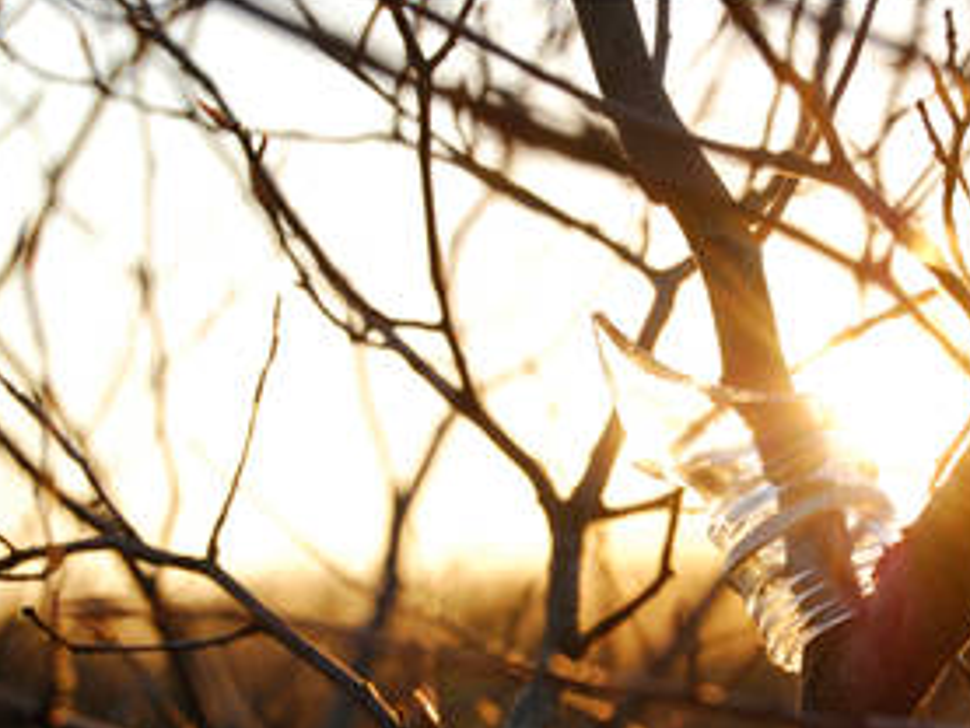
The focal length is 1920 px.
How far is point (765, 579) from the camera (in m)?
0.535
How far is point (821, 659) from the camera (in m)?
0.523
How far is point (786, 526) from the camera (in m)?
0.522
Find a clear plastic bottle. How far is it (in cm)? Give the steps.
Pixel: (747, 491)
Edge pixels: (593, 320), (852, 614)
Apparent size = √((852 - 593)² + (614 - 320)²) = 392 px
Real size ≈ 11.0 cm
Distance from the camera = focal length × real size / apparent size = 1920 × 11.0 / 392 = 53.9 cm
